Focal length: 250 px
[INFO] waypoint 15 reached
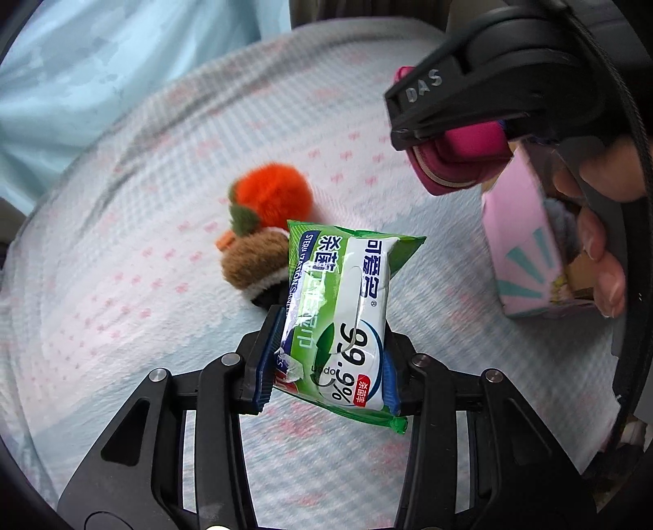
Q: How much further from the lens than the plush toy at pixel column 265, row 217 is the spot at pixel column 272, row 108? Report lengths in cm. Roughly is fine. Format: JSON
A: {"estimate_cm": 13}
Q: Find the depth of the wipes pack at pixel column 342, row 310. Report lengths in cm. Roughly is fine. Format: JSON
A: {"estimate_cm": 8}
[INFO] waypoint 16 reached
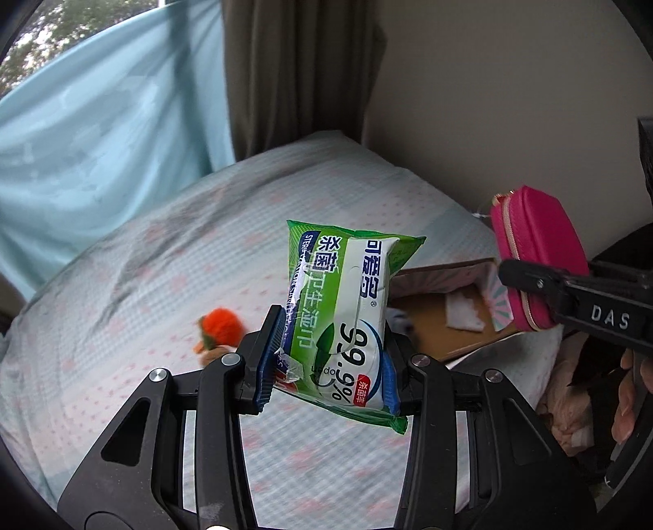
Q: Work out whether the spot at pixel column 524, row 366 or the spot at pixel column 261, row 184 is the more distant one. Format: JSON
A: {"estimate": "spot at pixel column 261, row 184"}
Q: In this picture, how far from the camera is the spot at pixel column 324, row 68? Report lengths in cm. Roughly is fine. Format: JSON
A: {"estimate_cm": 77}
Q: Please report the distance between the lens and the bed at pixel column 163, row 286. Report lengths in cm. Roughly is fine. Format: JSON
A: {"estimate_cm": 48}
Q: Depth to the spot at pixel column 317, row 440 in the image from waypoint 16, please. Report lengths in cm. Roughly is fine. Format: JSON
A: {"estimate_cm": 33}
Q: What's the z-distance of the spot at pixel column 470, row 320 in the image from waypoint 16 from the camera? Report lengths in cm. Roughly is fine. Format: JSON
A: {"estimate_cm": 46}
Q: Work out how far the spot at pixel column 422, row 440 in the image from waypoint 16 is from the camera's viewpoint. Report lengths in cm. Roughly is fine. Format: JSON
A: {"estimate_cm": 4}
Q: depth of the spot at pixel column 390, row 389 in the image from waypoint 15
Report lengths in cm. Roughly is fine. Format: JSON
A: {"estimate_cm": 7}
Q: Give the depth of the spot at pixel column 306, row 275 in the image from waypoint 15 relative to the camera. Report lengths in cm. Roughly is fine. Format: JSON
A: {"estimate_cm": 9}
